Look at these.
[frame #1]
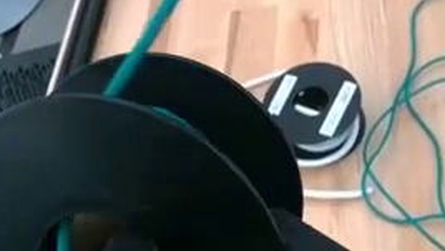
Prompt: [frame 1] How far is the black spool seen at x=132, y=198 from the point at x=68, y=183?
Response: Roughly 1.1 cm

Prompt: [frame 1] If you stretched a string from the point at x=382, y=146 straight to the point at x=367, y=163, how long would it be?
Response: Roughly 1.6 cm

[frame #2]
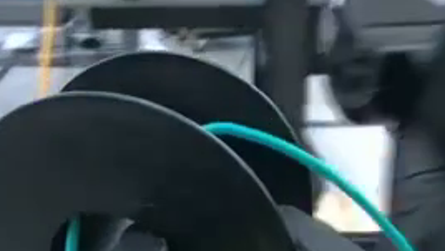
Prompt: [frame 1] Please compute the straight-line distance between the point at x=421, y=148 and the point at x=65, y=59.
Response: Roughly 32.5 cm

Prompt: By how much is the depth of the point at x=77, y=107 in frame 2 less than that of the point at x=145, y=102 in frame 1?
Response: 2.7 cm

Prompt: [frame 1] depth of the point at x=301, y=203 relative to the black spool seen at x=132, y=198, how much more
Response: Roughly 2.7 cm

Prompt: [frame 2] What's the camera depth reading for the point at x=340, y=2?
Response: Roughly 32.9 cm

